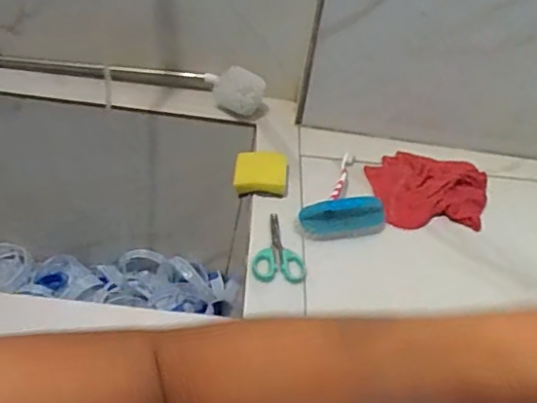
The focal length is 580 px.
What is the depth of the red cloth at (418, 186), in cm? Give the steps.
Endpoints: (365, 176), (487, 179)
Physical size: about 18.4 cm
Apparent size = sqrt((487 - 365)^2 + (179 - 176)^2) = 122 px
Depth = focal length * physical size / apparent size = 580 * 18.4 / 122 = 87.5 cm
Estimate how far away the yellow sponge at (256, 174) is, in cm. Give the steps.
Endpoints: (233, 174), (287, 174)
Physical size: about 7.9 cm
Apparent size = 287 - 233 = 54 px
Depth = focal length * physical size / apparent size = 580 * 7.9 / 54 = 84.9 cm
